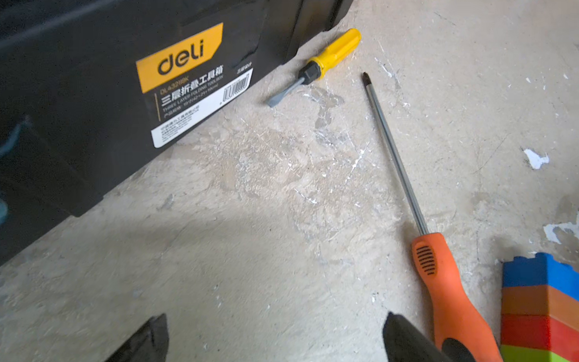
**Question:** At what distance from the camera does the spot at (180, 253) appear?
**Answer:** Somewhere near 15.9 cm.

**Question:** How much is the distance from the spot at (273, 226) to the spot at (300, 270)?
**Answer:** roughly 3.3 cm

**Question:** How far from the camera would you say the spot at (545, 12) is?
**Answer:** 40.5 cm or so.

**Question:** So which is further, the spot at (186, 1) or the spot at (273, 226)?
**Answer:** the spot at (273, 226)

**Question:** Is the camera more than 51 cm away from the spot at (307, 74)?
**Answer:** No

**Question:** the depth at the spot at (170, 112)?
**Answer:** It's roughly 14.8 cm from the lens.

